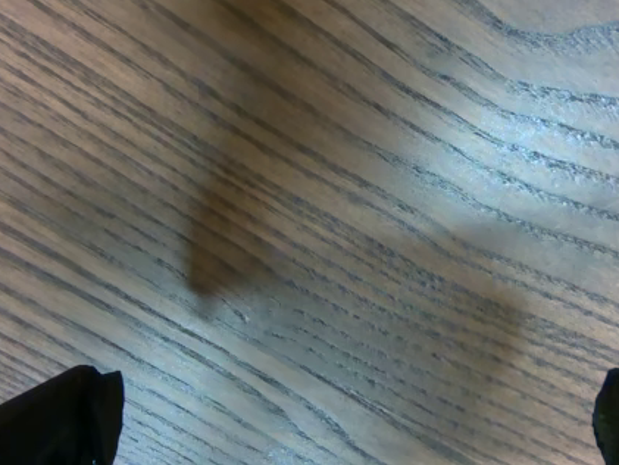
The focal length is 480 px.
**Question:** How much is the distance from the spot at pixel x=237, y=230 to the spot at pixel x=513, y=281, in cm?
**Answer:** 7.2 cm

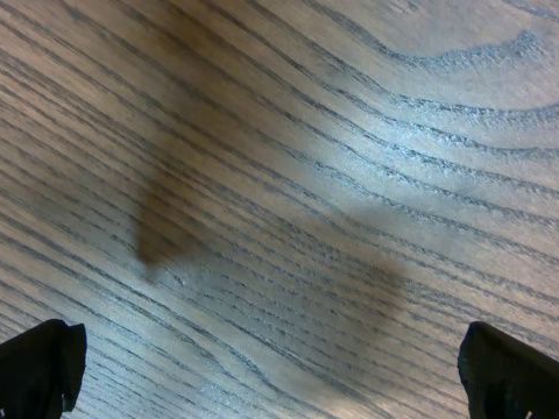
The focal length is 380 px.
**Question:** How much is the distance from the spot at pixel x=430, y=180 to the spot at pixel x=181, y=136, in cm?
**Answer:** 7.8 cm

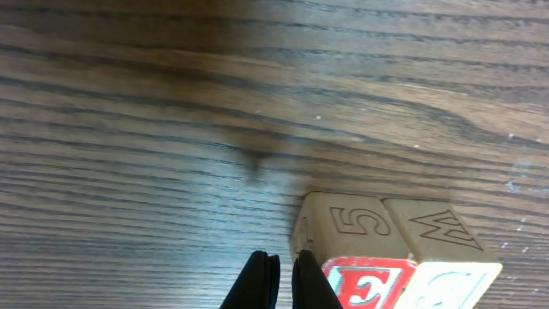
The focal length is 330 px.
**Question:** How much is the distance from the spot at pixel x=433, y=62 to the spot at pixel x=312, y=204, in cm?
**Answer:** 5.9 cm

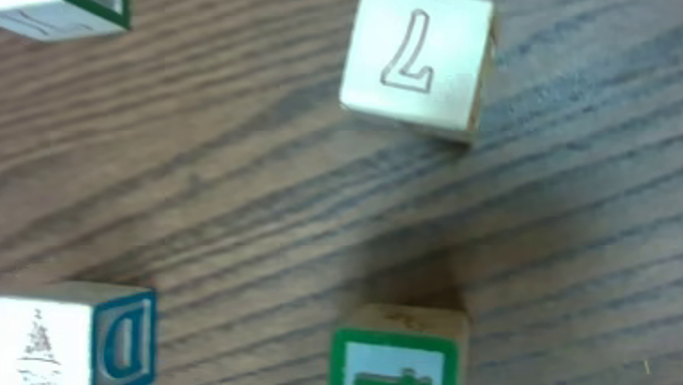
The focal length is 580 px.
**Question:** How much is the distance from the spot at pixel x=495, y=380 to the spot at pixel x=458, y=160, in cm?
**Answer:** 6.1 cm

